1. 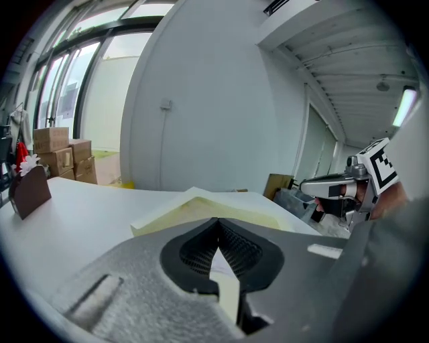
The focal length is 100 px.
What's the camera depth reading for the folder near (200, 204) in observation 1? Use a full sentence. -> The picture puts the folder near (200, 204) in observation 1 at a depth of 29.0 cm.
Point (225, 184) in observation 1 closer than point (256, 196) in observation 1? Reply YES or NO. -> NO
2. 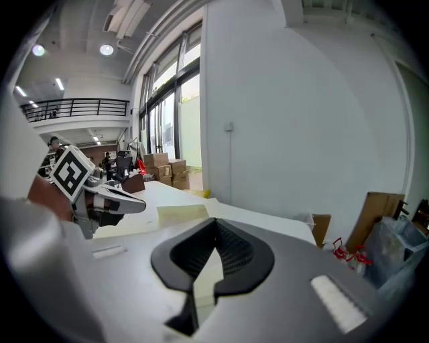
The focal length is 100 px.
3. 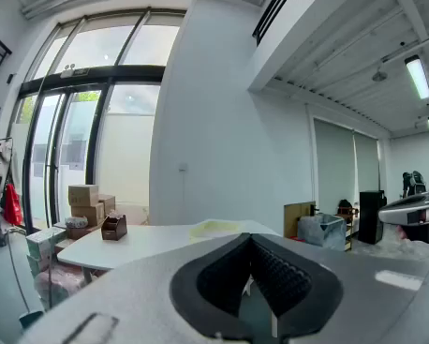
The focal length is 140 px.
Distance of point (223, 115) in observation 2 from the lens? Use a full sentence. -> Point (223, 115) in observation 2 has a depth from the camera of 96.1 cm.
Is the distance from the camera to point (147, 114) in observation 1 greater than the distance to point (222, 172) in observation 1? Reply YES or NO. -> NO
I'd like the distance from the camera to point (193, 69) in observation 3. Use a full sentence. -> The z-distance from the camera to point (193, 69) in observation 3 is 170.3 cm.
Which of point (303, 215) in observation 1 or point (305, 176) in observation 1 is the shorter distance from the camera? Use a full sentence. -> Comparing point (303, 215) in observation 1 and point (305, 176) in observation 1, the smaller distance from the camera belongs to point (303, 215) in observation 1.
